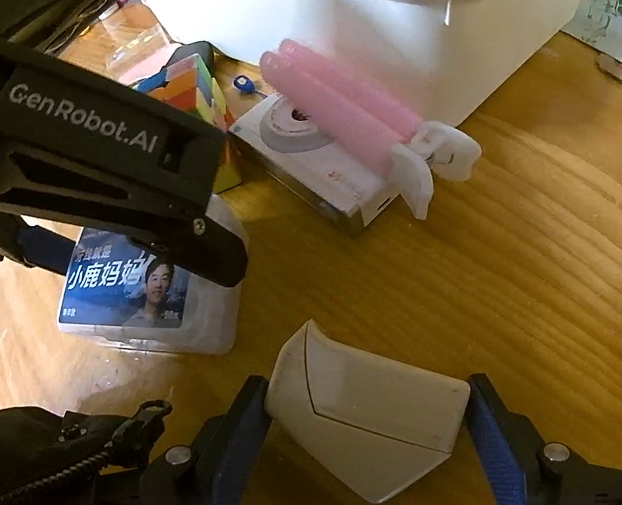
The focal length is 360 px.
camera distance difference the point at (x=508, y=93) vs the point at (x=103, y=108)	4 inches
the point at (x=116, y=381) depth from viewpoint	6 inches
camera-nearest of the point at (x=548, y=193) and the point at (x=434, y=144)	the point at (x=434, y=144)
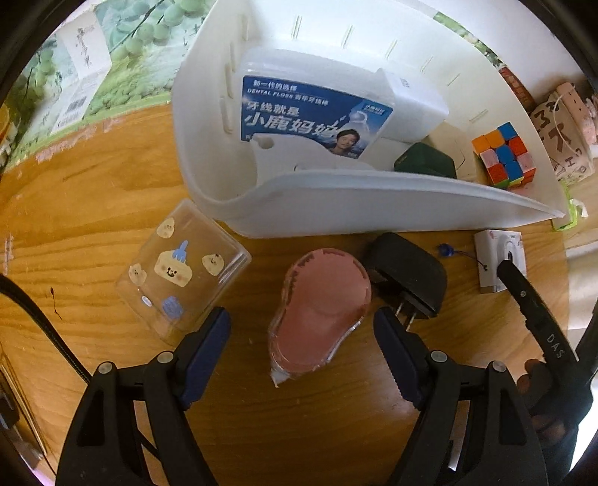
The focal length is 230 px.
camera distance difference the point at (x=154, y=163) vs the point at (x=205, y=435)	1 inch
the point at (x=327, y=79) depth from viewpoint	4 inches
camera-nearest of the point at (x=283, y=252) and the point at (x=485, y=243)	the point at (x=283, y=252)
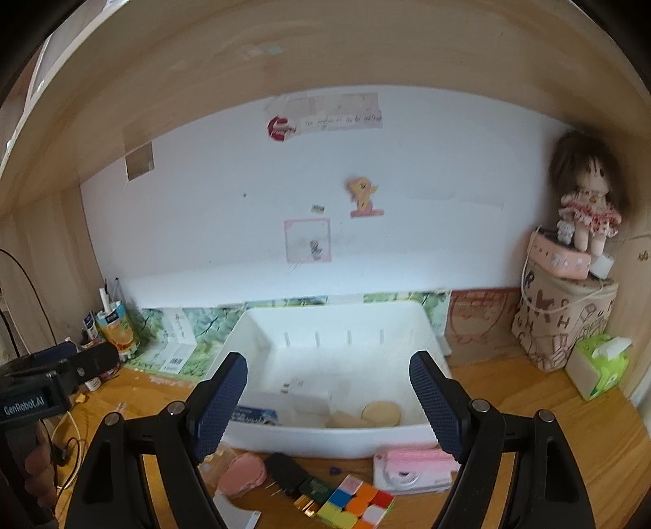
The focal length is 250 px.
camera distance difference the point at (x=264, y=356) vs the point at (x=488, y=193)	5 inches
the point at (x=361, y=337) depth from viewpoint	18 inches
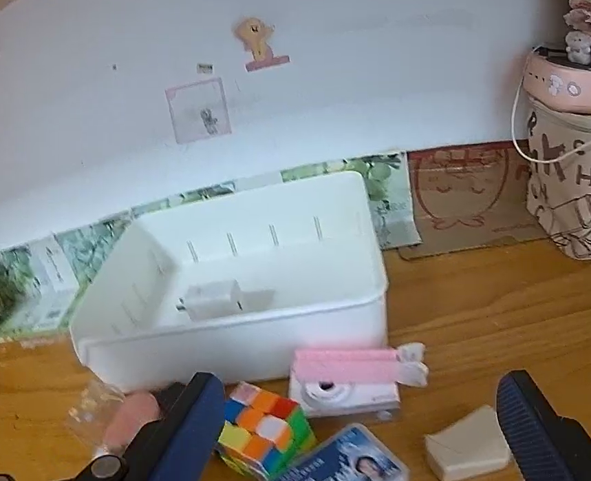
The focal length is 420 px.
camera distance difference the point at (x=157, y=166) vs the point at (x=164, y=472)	18 inches
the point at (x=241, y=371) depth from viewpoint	15 inches
